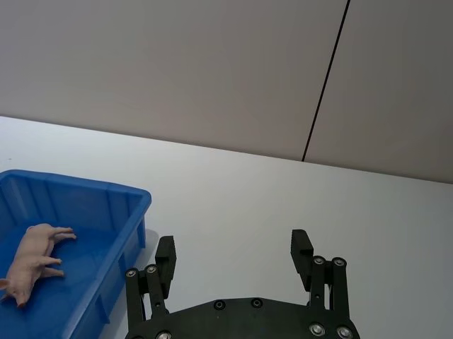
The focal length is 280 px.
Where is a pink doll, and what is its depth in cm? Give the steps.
Position in the image: (32, 262)
Opposite edges: (17, 305), (58, 227)
Apparent size = √((58 − 17)² + (305 − 227)²) = 88 px
Physical size ≈ 8.5 cm
Depth = focal length × physical size ÷ apparent size = 280 × 8.5 ÷ 88 = 27.0 cm
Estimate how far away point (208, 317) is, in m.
0.11
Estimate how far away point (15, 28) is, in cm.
49.2
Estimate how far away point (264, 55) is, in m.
0.46
